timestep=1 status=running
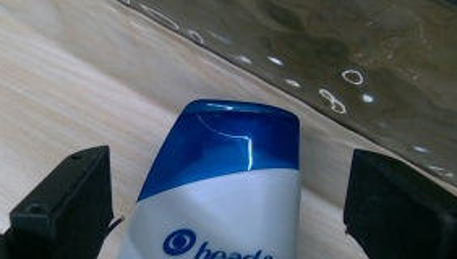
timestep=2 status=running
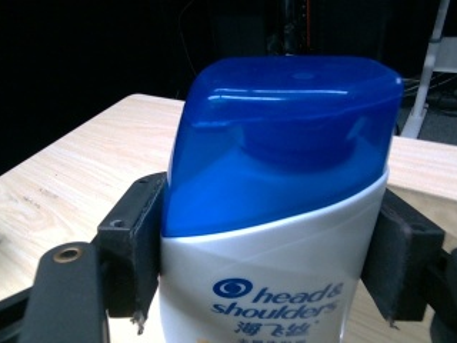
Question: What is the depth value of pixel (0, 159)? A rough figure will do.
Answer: 34 inches

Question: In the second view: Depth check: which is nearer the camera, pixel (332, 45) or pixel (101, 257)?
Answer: pixel (101, 257)

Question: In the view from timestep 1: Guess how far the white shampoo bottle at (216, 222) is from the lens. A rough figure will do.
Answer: 4 inches

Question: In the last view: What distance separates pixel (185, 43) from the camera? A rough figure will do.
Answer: 55 inches

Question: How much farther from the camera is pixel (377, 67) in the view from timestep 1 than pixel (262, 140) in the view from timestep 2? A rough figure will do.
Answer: 2 inches

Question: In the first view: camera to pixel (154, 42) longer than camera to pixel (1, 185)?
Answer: yes

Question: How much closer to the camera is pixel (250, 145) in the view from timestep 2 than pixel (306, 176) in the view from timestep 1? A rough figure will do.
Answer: 3 inches

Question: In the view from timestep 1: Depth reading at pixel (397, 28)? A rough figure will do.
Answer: 4 inches

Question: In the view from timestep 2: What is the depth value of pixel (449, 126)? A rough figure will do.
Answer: 59 inches

